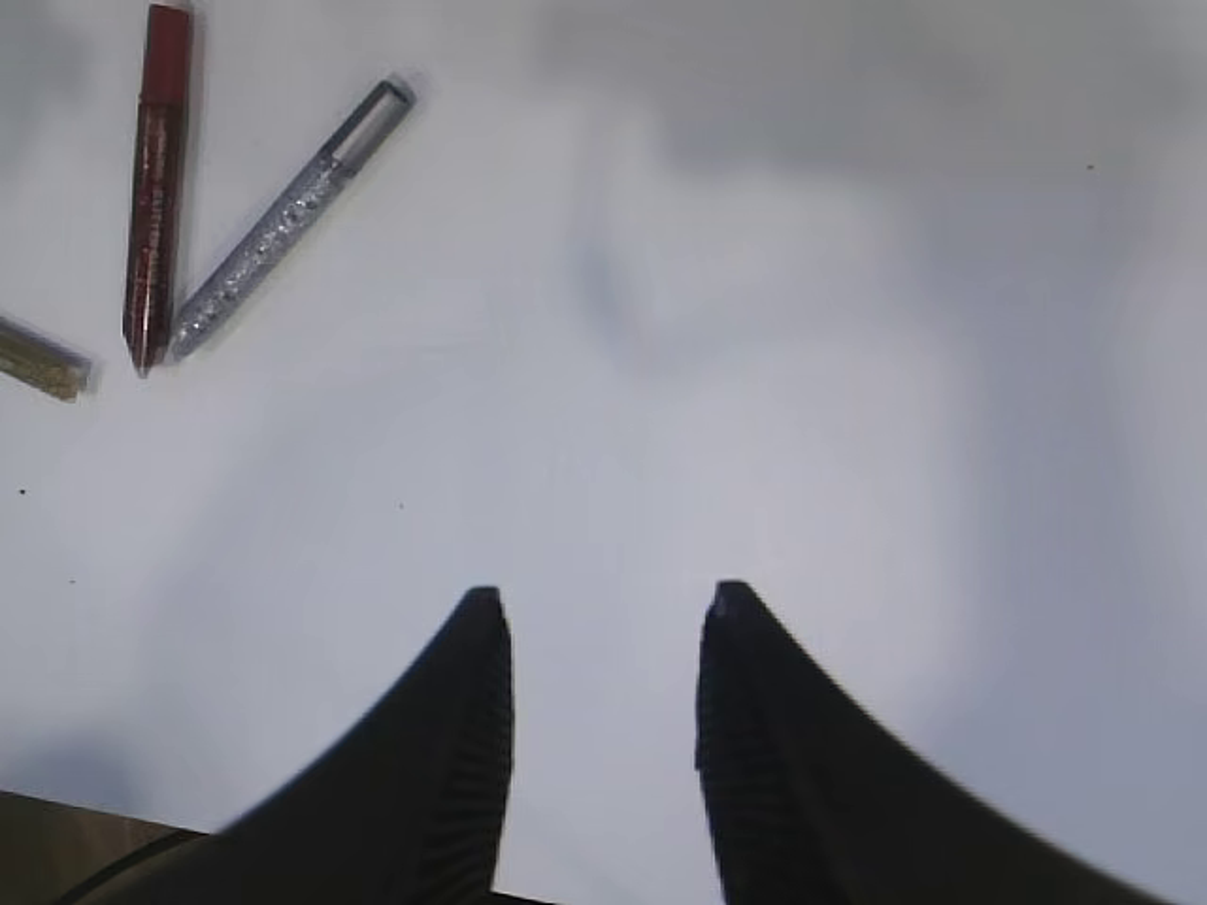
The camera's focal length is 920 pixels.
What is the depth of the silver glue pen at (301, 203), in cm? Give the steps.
Physical span ≈ 12.8 cm
Opposite edges: (172, 353), (403, 87)
Apparent span = √((403 − 172)² + (353 − 87)²) = 352 px
Depth = focal length × physical span / apparent span = 920 × 12.8 / 352 = 33.5 cm
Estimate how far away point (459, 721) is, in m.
0.084
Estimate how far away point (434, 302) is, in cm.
32.5
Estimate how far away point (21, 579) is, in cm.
38.6
